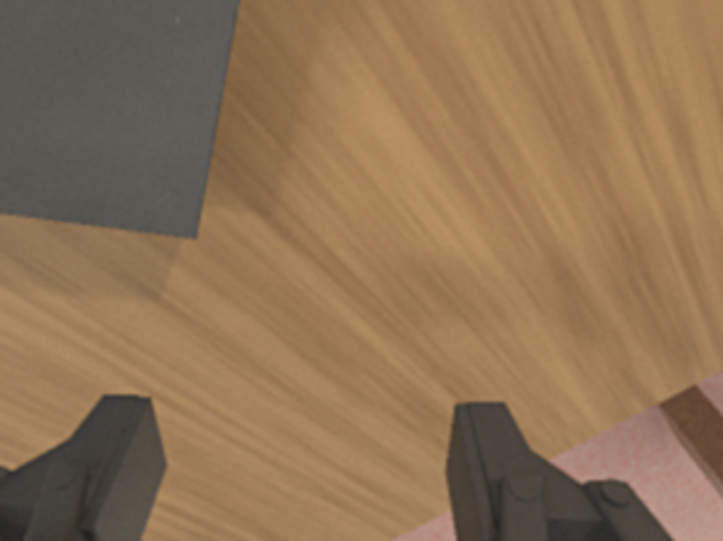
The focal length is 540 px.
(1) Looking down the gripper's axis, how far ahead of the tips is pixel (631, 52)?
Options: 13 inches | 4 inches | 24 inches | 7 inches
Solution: 4 inches
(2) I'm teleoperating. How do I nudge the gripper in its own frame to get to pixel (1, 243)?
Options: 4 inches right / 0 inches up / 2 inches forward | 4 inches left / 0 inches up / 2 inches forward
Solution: 4 inches left / 0 inches up / 2 inches forward
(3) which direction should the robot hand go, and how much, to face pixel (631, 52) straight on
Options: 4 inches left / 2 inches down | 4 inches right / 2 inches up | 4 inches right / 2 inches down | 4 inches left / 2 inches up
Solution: 4 inches right / 2 inches up
